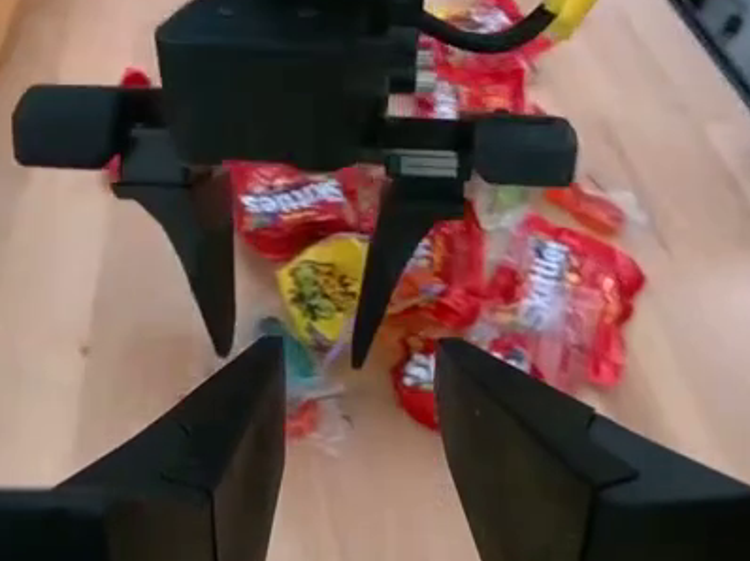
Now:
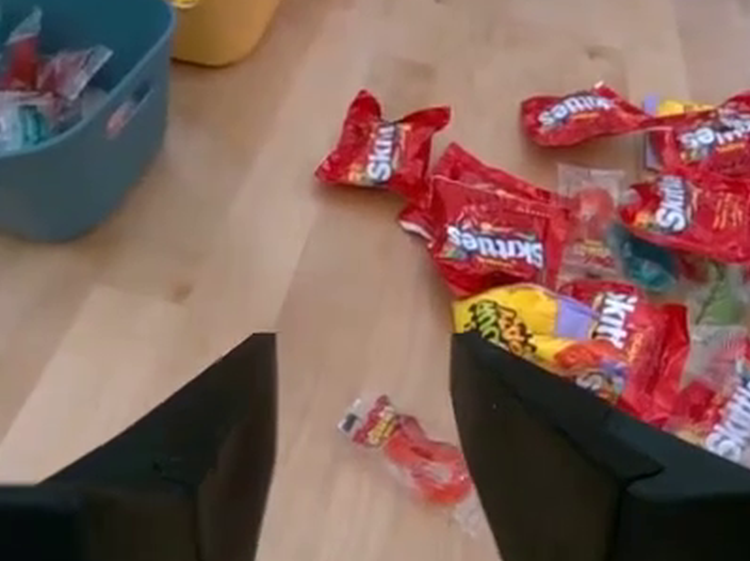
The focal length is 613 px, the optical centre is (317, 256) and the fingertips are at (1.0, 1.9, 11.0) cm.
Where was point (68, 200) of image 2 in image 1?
out of view
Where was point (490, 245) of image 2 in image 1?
[289, 199]
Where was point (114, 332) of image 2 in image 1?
out of view
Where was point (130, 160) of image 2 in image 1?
out of view
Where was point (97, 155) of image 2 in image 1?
out of view
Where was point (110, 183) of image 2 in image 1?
out of view
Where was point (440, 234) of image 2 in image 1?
[237, 206]
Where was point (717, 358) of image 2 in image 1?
[513, 239]
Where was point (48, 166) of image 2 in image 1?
out of view
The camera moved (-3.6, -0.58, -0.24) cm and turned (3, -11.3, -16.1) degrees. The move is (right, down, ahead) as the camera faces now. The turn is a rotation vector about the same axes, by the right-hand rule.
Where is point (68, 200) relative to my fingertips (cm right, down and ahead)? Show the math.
Match in image 1: out of view, so can't triangulate
Depth ~ 29.4 cm
Right of the camera = (x - centre x) * depth / focal length = (68 - 317) * 29.4 / 613 = -11.9 cm
Down from the camera = (y - centre y) * depth / focal length = (200 - 256) * 29.4 / 613 = -2.7 cm
From the fingertips = (right, down, depth) - fingertips = (-11.9, -2.7, 29.4) - (1.0, 1.9, 11.0) = (-12.9, -4.6, 18.4) cm
Is that point where the fingertips would close? no
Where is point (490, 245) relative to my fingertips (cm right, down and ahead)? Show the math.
Match in image 1: (289, 199)
Lens distortion: small
Without the rotation = (289, 199) rotated by (-3, 11.3, 16.1) degrees = (422, 242)
Parallax in x = 422 - 490 = -68 px
Pixels from centre = 422 - 317 = 105 px
Depth = (focal length * move right - pixels from centre * move ahead) / parallax = (613 * (-3.6) - 105 * (-0.24)) / (-68) = (-2206.8 - (-25.2)) / (-68) = -2181.6 / (-68) = 32.1 cm
Right of the camera = (x - centre x) * depth / focal length = (490 - 317) * 32.1 / 613 = 9.1 cm
Down from the camera = (y - centre y) * depth / focal length = (245 - 256) * 32.1 / 613 = -0.6 cm
From the fingertips = (right, down, depth) - fingertips = (9.1, -0.6, 32.1) - (1.0, 1.9, 11.0) = (8.1, -2.5, 21.1) cm
Is that point where the fingertips would close? no
